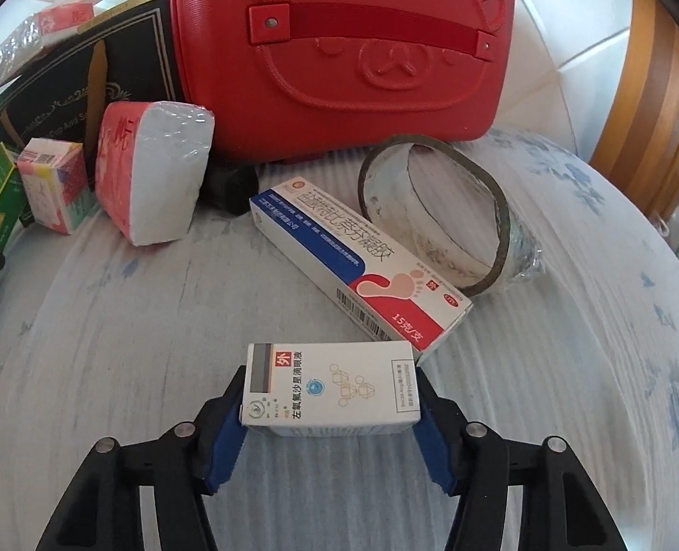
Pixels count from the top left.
Give the depth of the tape roll relative to the camera.
~20.0cm
From the camera's point of view, is the point at (x=186, y=306) more than 20cm away? Answer yes or no.
no
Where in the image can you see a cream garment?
not found
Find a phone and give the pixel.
not visible
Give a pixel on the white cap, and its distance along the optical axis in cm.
white cap not visible
Locate a small white medicine box and estimate the distance from the camera (cm).
(x=332, y=389), 9.1cm
Between the point at (x=227, y=365) and the red case at (x=337, y=58), how far is it?
~20.0cm
